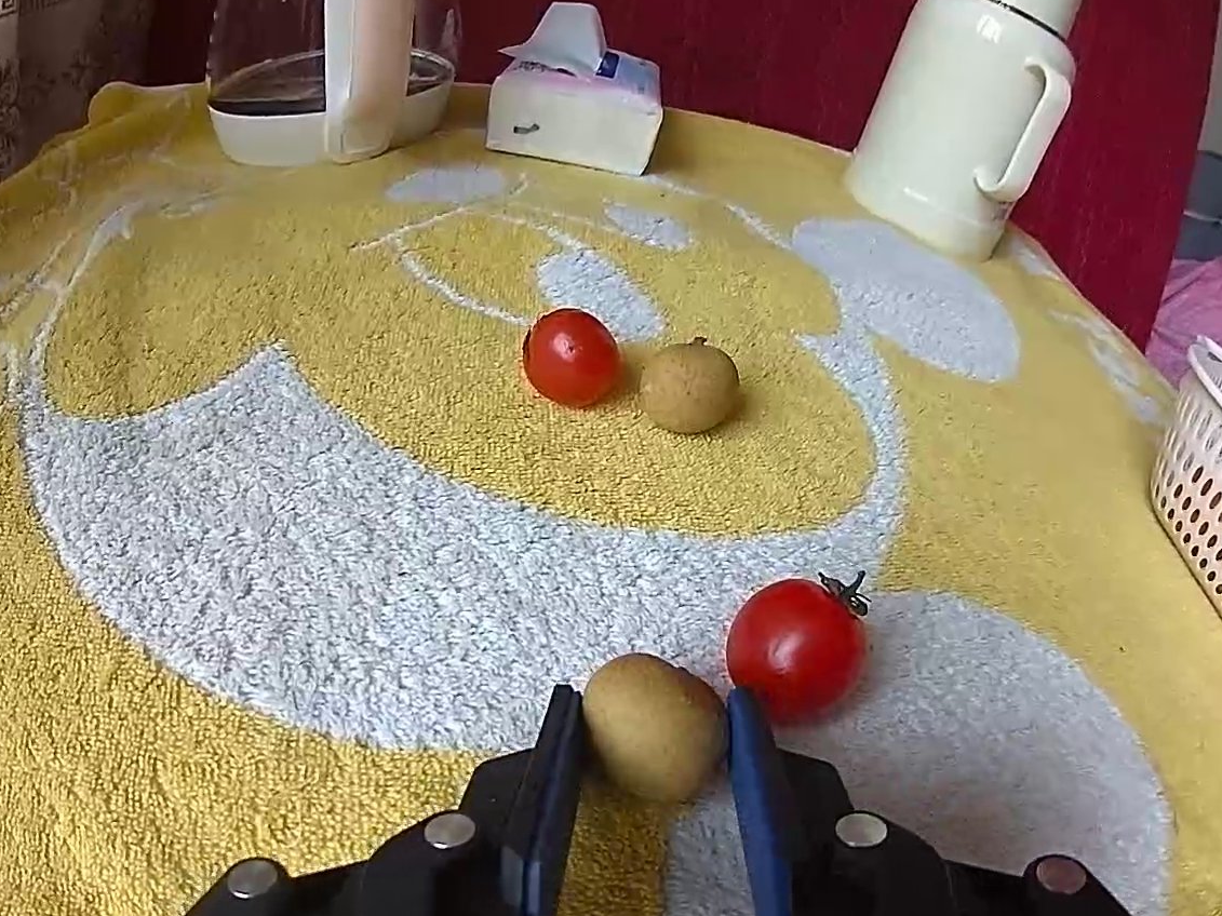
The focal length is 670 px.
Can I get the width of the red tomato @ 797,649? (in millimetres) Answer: 29 millimetres
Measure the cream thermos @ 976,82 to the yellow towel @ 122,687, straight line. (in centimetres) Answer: 48.8 centimetres
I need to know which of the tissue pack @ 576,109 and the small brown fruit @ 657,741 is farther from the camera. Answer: the tissue pack
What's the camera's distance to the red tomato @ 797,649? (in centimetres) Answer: 12.6 centimetres
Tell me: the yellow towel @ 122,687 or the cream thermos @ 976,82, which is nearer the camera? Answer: the yellow towel
